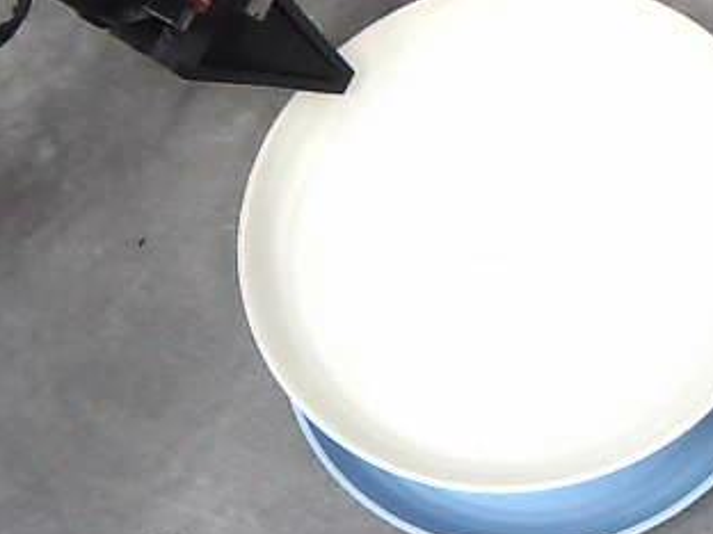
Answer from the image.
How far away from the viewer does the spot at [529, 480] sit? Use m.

0.348 m.

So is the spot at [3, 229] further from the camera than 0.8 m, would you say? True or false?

False.

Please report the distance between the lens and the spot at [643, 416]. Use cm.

35.7 cm.

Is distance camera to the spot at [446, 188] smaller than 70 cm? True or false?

True.

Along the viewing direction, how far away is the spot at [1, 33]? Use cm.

55.1 cm.

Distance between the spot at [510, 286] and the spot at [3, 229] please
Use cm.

25.6 cm.

